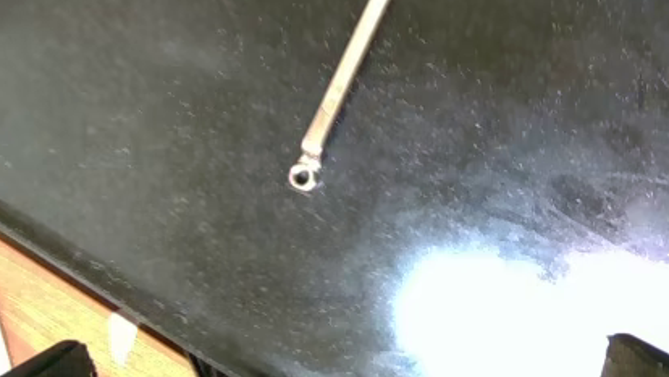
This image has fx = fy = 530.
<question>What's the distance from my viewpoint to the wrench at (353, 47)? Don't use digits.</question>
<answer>three hundred fifty-six millimetres</answer>
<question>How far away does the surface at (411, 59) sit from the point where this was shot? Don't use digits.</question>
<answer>three hundred forty-five millimetres</answer>
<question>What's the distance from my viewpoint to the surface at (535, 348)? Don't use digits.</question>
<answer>three hundred thirty millimetres</answer>
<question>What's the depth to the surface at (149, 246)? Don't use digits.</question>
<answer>four hundred twenty-three millimetres</answer>
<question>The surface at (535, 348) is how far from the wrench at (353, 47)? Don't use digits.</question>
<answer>two hundred twenty-eight millimetres</answer>
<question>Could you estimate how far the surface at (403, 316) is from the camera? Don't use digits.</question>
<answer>three hundred fifty-seven millimetres</answer>
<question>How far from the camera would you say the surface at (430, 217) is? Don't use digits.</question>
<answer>three hundred forty-six millimetres</answer>
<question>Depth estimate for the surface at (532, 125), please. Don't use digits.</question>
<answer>three hundred twenty-three millimetres</answer>
